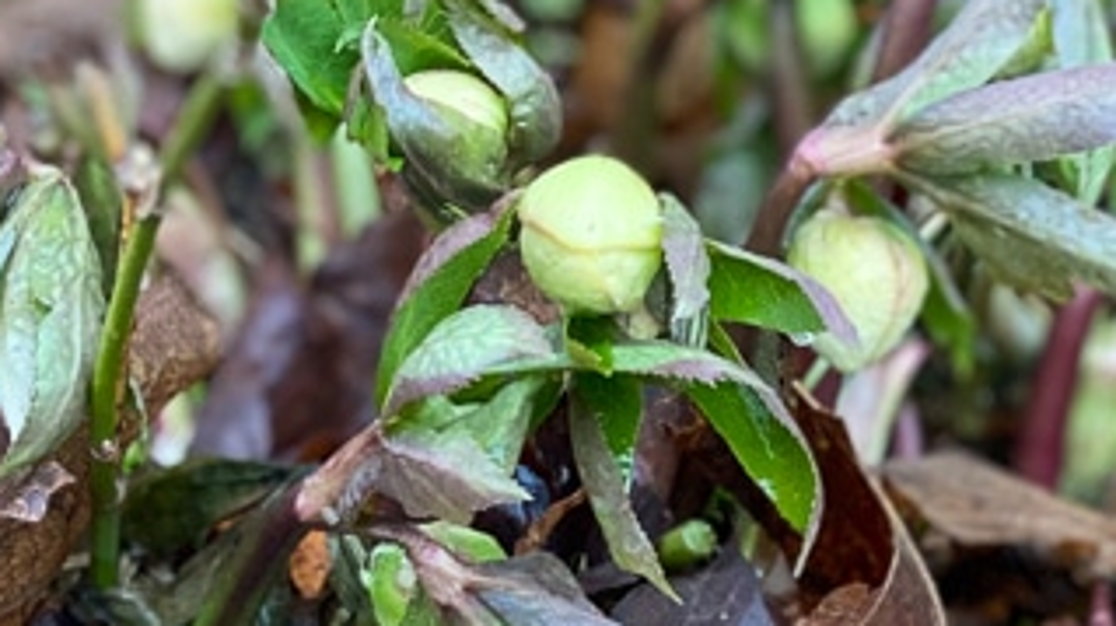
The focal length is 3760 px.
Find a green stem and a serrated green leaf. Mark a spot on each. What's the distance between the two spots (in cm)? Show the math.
Green stem: pixel (124, 323), depth ≈ 53.6 cm
Serrated green leaf: pixel (43, 319), depth ≈ 52.5 cm
Gap in the image plane ≈ 1.0 cm
Depth gap = 53.6 − 52.5 = 1.1 cm
Straight-line distance = √(gap in the image plane² + depth gap²) = √(1.0² + 1.1²) = 1.5 cm
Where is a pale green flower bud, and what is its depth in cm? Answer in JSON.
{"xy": [592, 236], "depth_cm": 50.1}
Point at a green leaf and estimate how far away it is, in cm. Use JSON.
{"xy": [1037, 117], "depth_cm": 53.4}
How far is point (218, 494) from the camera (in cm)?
58.3
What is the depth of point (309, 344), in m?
0.639
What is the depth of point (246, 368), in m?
0.637
